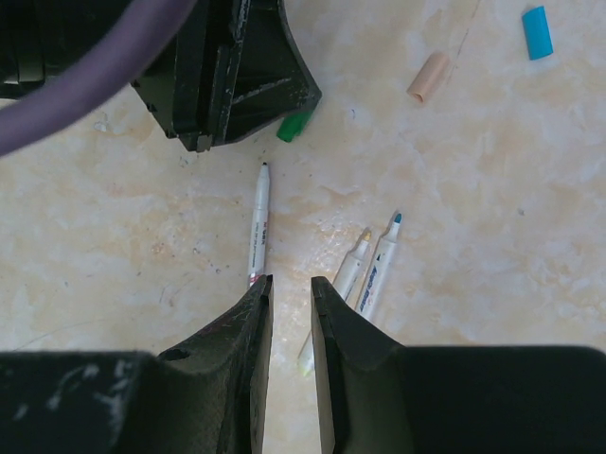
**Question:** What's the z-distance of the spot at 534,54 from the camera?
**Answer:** approx. 24.3 centimetres

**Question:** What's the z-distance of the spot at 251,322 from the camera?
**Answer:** approx. 9.4 centimetres

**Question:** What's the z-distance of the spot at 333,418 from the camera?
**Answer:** approx. 7.2 centimetres

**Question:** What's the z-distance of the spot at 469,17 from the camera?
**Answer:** approx. 24.2 centimetres

